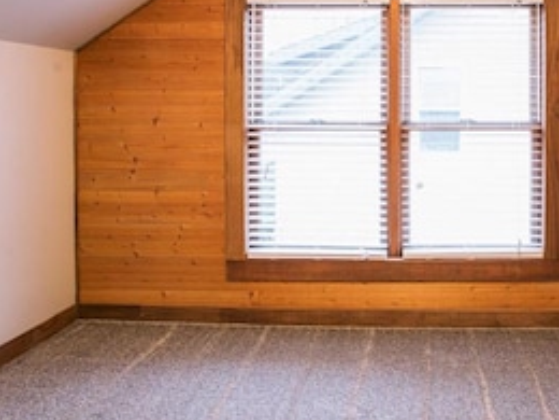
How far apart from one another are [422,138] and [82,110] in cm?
200

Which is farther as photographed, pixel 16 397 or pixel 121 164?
pixel 121 164

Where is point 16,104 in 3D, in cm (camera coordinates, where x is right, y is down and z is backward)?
(-129, -56, -361)

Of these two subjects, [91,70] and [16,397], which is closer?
[16,397]

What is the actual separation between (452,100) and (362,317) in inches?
53.4

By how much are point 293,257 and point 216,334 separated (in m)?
0.58

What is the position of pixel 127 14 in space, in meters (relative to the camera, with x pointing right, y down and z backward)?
(-0.85, -1.15, -3.90)

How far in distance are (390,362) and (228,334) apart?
99 cm

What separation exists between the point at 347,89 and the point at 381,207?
0.72 metres

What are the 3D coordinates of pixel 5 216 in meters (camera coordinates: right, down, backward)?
(-1.30, 0.00, -3.59)

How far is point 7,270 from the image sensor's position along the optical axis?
143 inches

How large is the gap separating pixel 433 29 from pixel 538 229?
4.33 feet

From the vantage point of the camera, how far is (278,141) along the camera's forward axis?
3861mm

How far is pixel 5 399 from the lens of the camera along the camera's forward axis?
10.6ft

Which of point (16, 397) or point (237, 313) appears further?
point (237, 313)

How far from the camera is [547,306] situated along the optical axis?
353cm

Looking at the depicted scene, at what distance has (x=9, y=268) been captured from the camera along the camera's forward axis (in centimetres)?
366

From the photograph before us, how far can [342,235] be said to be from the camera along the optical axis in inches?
151

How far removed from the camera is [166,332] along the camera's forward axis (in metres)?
3.94

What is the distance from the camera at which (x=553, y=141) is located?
134 inches

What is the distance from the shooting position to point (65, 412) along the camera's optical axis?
10.1ft
